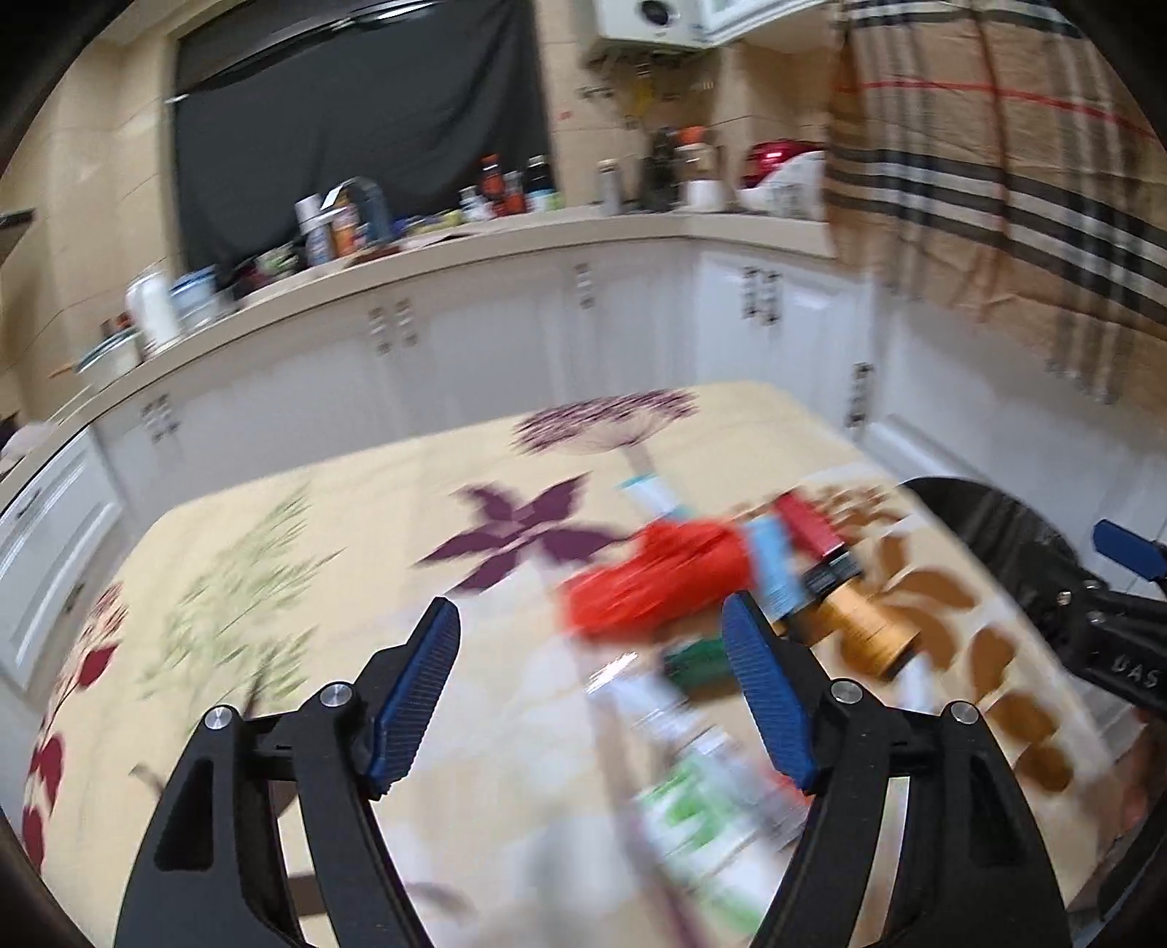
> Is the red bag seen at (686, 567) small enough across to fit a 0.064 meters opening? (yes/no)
yes
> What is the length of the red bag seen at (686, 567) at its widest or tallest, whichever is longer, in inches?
Maybe 3.7 inches.
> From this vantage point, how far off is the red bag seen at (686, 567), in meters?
Looks like 0.200 meters.
